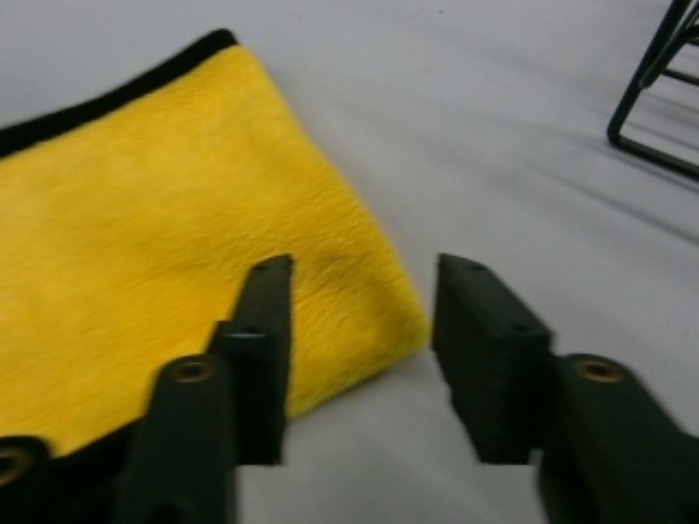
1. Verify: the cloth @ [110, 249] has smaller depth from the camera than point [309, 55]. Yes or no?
yes
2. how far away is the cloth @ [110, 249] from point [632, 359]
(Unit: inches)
6.4
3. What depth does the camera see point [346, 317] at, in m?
0.132
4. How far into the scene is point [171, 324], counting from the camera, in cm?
13.2
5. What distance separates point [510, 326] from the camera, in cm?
7.4
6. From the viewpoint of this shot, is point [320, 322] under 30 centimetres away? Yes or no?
yes
